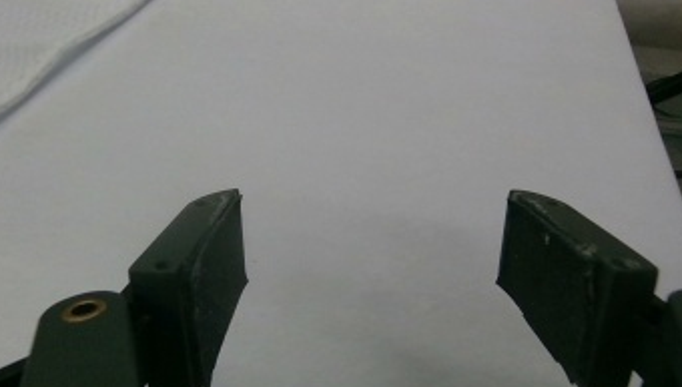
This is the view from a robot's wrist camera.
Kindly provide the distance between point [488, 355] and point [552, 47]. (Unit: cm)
19.0cm.
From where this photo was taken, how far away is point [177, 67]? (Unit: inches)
10.0in.
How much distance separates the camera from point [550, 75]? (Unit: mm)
225mm.
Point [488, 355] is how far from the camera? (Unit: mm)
126mm.
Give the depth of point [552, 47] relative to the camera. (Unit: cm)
24.3cm.
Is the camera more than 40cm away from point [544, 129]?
No.
